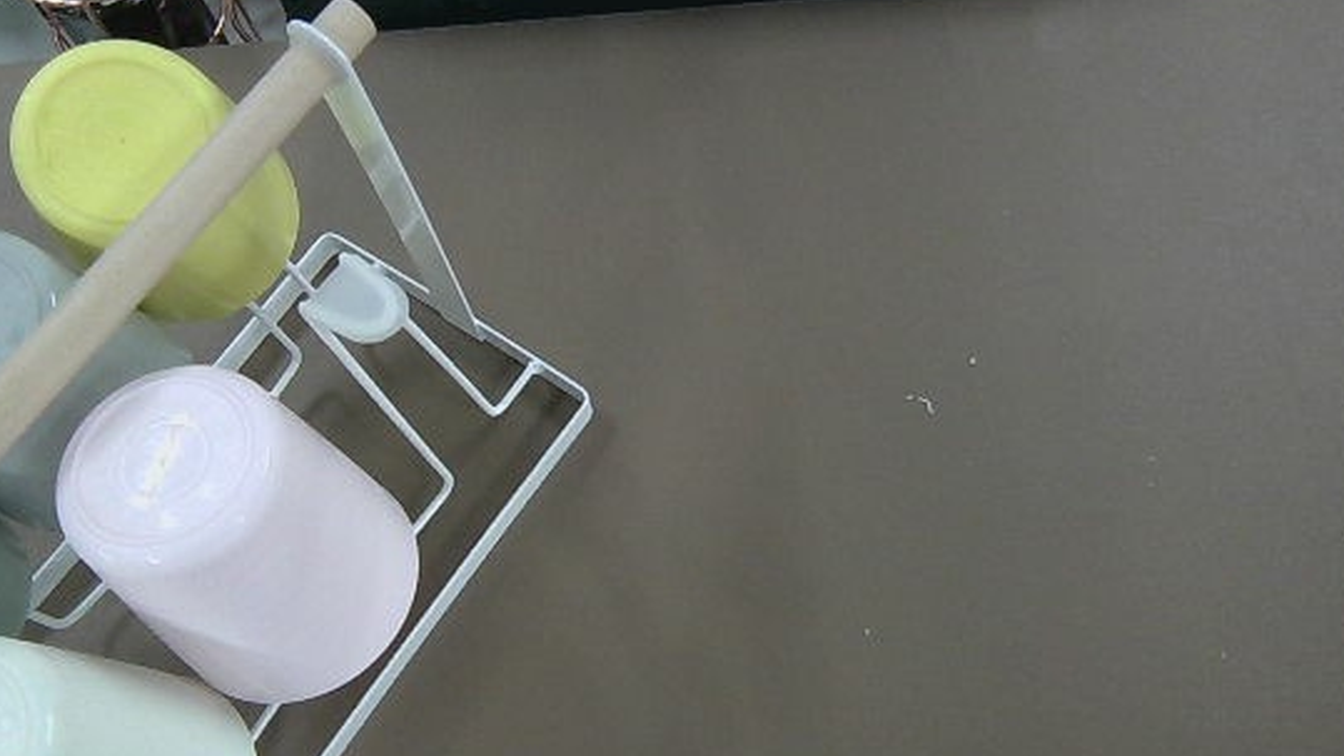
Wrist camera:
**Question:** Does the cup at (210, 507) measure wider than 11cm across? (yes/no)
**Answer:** No

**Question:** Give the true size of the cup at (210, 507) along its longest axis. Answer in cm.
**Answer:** 10.0cm

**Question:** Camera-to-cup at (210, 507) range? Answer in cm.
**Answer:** 26.9cm

